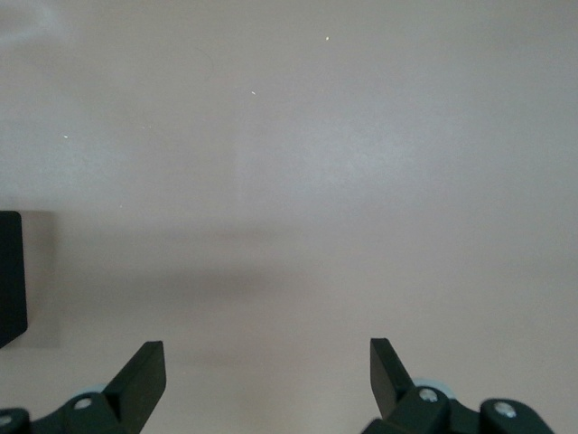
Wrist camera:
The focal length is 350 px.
The depth of the point at (111, 73) is 24 in.
The z-distance from the camera to the point at (451, 27) is 23 in.
Seen from the camera, the point at (213, 413) lies at a depth of 26 in.
In camera coordinates, the point at (108, 124) has a depth of 24 in.
